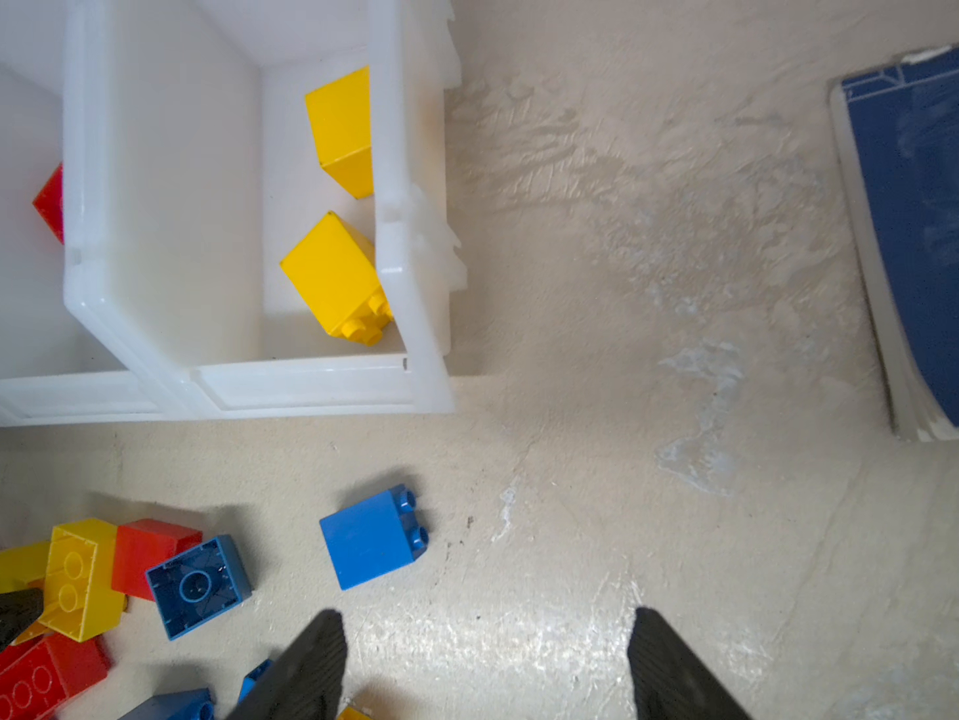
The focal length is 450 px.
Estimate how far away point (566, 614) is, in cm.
19.3
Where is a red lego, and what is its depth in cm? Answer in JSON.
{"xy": [151, 540], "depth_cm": 22.5}
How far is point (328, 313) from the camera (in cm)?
18.4
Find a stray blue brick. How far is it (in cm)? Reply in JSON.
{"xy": [374, 535], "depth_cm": 19.7}
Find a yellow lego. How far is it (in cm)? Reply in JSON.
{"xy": [331, 269], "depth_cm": 18.4}
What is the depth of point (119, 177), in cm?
15.9
